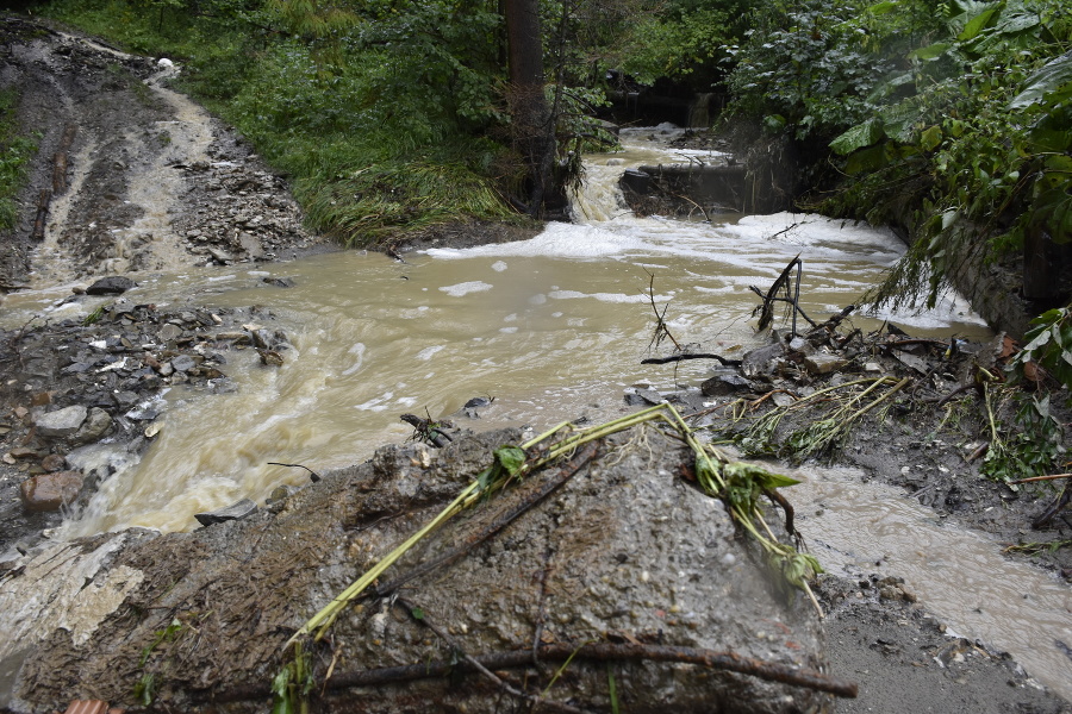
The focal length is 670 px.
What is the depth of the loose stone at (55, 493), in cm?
371.5
